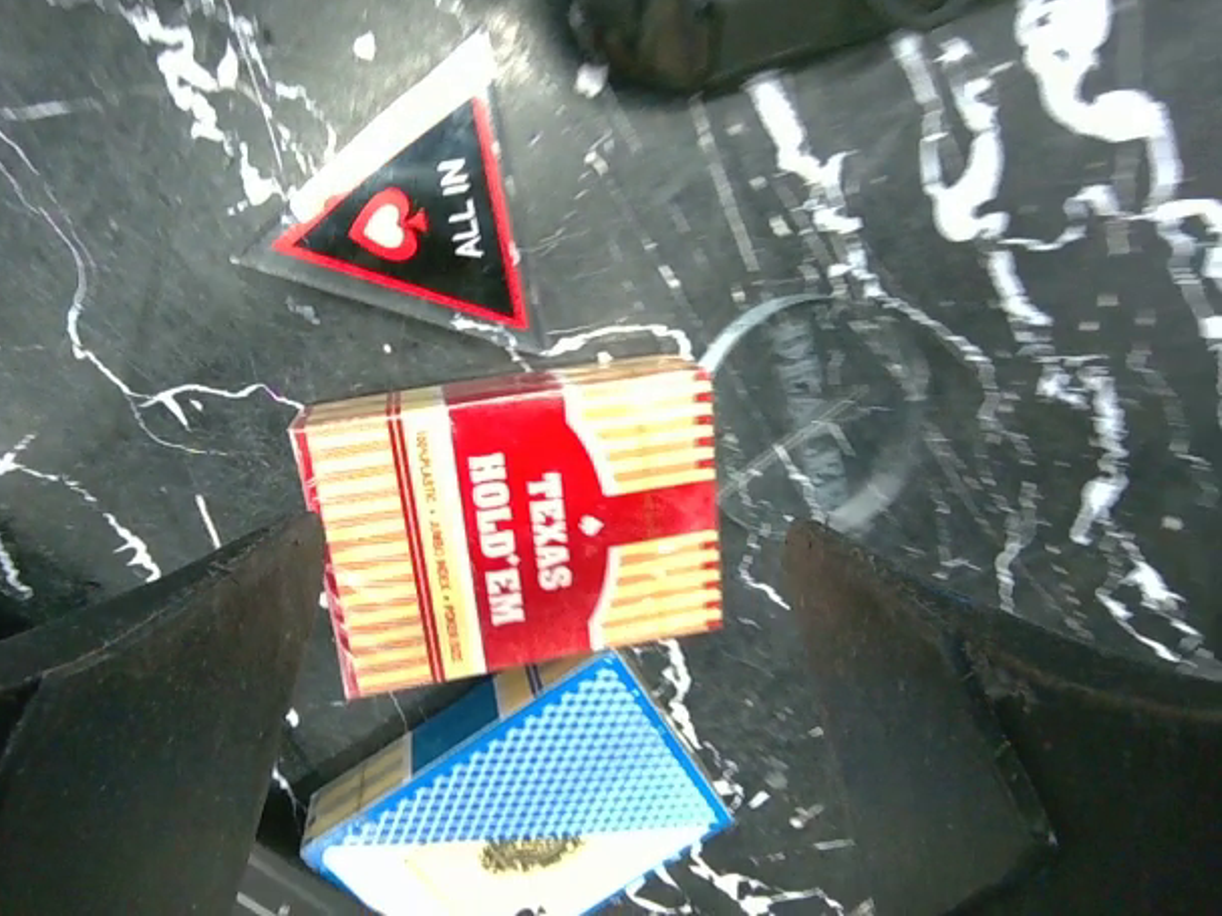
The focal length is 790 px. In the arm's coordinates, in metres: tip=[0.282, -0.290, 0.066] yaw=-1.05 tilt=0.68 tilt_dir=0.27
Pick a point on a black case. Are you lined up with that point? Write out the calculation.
Black case: at (705, 21)
Spot straight below the gripper: (530, 495)
Gap right in the picture ≈ 0.033 m
Gap up in the picture ≈ 0.098 m
Picture right, in the arm's axes = (cos(yaw), sin(yaw)) = (cos(-1.05), sin(-1.05)) = (0.498, -0.867)
Picture up, in the arm's axes = (-sin(yaw), cos(yaw)) = (0.867, 0.498)
Move = gap right * picture right + gap up * picture up = 0.033 * (0.498, -0.867) + 0.098 * (0.867, 0.498) = (0.101, 0.020) m
Target = tip + move = (0.282, -0.290) + (0.101, 0.020) = (0.383, -0.270) m
Distance to move = sqrt(0.101^2 + 0.020^2) = 0.103 m
Lined up (within 0.02 m)? 0.103 >= 0.02, so no
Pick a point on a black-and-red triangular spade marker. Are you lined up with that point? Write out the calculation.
Black-and-red triangular spade marker: at (401, 226)
Spot straight below the gripper: (530, 495)
Gap right in the picture ≈ -0.027 m
Gap up in the picture ≈ 0.058 m
Picture right, in the arm's axes = (cos(yaw), sin(yaw)) = (cos(-1.05), sin(-1.05)) = (0.498, -0.867)
Picture up, in the arm's axes = (-sin(yaw), cos(yaw)) = (0.867, 0.498)
Move = gap right * picture right + gap up * picture up = -0.027 * (0.498, -0.867) + 0.058 * (0.867, 0.498) = (0.037, 0.052) m
Target = tip + move = (0.282, -0.290) + (0.037, 0.052) = (0.319, -0.238) m
Distance to move = sqrt(0.037^2 + 0.052^2) = 0.064 m
Lined up (within 0.02 m)? 0.064 >= 0.02, so no
